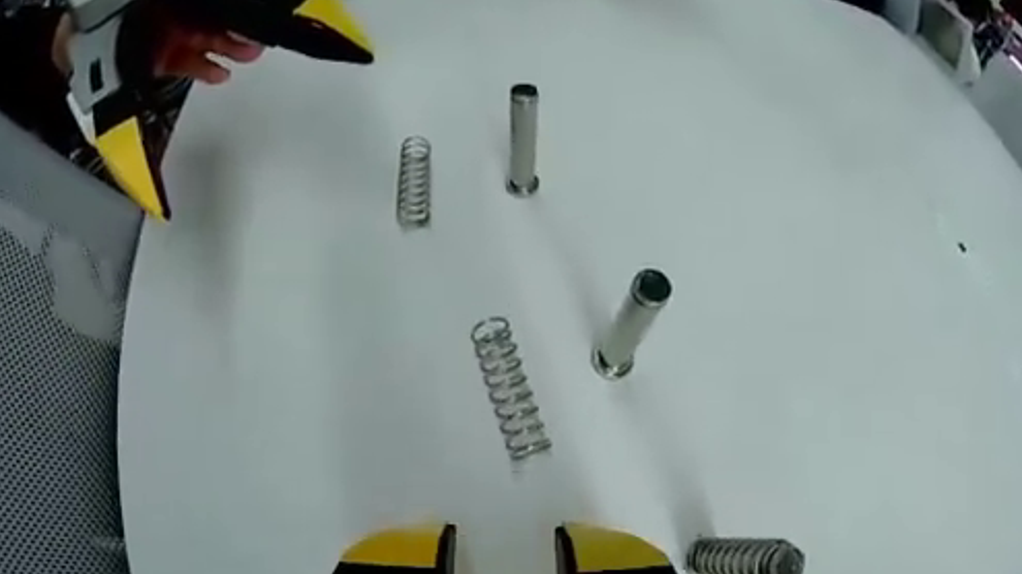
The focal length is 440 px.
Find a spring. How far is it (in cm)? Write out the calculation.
Pixel: (492, 335)
Endpoints: (486, 321), (531, 452)
Size in the image = sqrt((531 - 486)^2 + (452 - 321)^2) = 139 px
Physical size ≈ 5.6 cm
Distance = focal length * physical size / size in the image = 440 * 5.6 / 139 = 17.7 cm
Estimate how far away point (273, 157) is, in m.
0.24
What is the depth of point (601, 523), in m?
0.14
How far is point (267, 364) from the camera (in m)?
0.17
